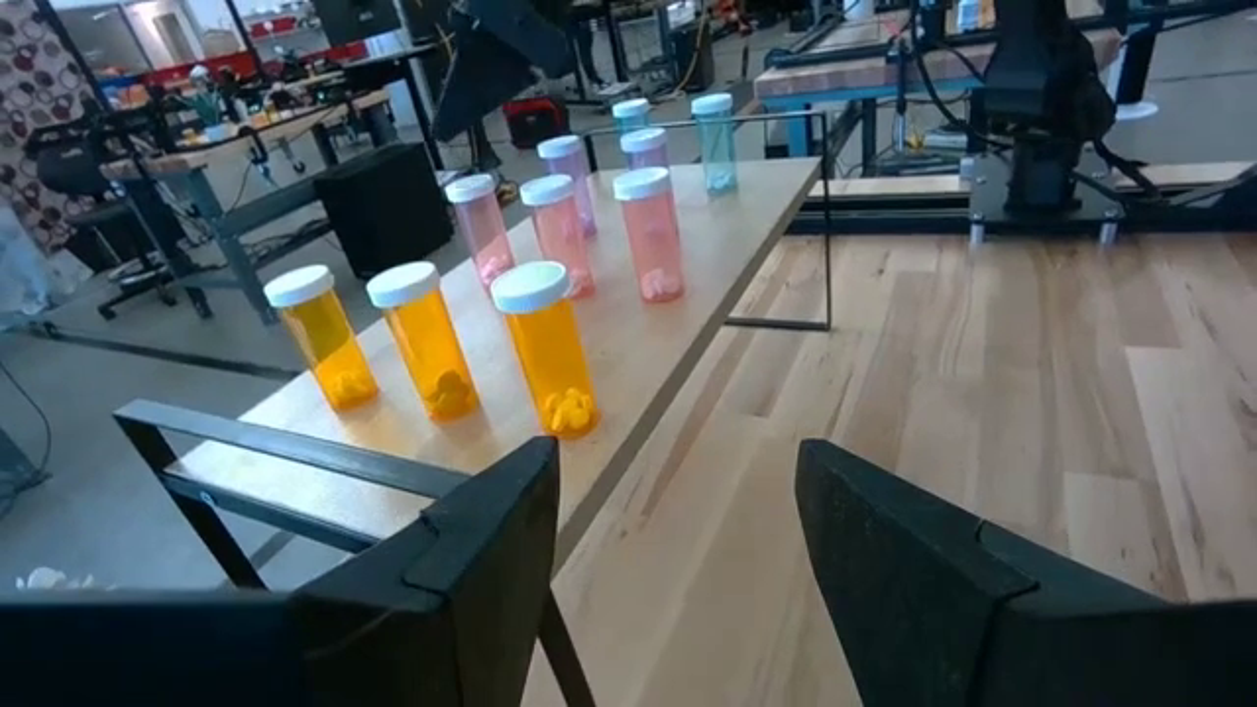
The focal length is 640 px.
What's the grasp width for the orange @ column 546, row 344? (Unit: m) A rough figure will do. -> 0.02 m.
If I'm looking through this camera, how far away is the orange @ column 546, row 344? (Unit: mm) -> 218 mm.
